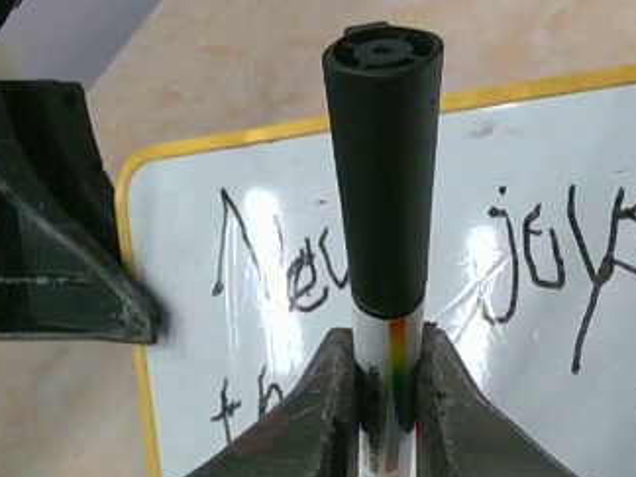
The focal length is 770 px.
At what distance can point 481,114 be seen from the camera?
0.228 meters

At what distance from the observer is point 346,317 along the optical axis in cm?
26.4

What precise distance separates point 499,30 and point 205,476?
43.9 centimetres

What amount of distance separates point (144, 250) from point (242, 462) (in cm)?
23.9

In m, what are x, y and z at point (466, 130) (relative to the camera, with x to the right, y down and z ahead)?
(0.045, -0.033, 0.231)

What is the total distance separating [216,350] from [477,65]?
0.262m

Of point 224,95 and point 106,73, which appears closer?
point 224,95

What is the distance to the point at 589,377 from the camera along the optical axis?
21.4 cm

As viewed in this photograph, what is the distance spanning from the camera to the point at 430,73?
7.9 cm

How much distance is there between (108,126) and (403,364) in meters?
0.617

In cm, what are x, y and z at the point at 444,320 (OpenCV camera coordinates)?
(4.0, 2.6, 24.1)

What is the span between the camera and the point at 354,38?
0.085 m

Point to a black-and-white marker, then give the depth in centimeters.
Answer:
(385,158), 8.6 centimeters

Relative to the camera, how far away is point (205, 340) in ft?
1.000

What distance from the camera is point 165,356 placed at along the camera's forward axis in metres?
0.317

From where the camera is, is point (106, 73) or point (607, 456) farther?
point (106, 73)

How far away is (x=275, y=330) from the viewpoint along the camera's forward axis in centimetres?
28.3

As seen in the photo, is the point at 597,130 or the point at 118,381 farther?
the point at 118,381
